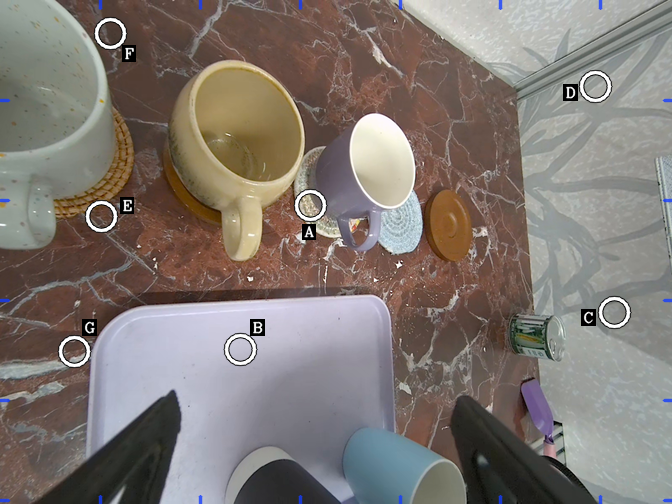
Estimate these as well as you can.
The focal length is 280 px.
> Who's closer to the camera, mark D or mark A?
mark A
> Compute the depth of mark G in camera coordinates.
199 mm
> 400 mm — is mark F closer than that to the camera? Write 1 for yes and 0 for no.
1
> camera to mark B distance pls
268 mm
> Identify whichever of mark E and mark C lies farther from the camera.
mark C
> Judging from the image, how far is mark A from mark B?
164 mm
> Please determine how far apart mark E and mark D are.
904 mm
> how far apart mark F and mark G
251 mm
